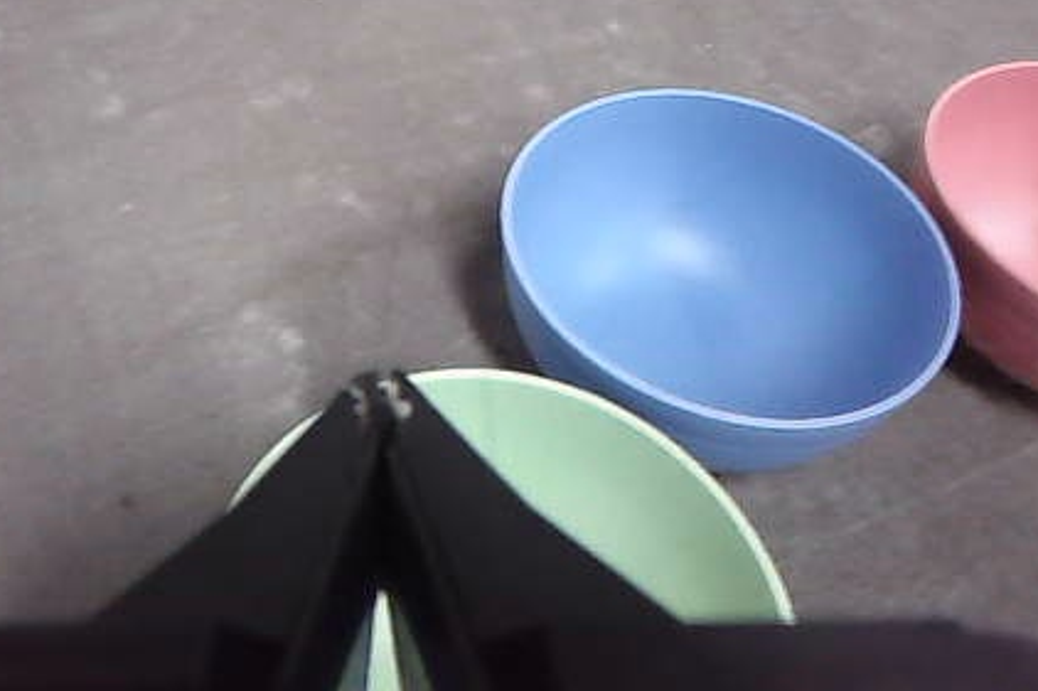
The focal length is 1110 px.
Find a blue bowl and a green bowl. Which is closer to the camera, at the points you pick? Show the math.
Blue bowl: at (719, 266), depth ≈ 44.2 cm
Green bowl: at (594, 465), depth ≈ 32.8 cm
Compare the depths: 32.8 < 44.2
Closer to the camera: green bowl
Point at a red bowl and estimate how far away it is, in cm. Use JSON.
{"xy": [1036, 146], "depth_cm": 47.0}
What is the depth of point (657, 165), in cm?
44.3
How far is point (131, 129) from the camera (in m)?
0.509
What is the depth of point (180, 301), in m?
0.439
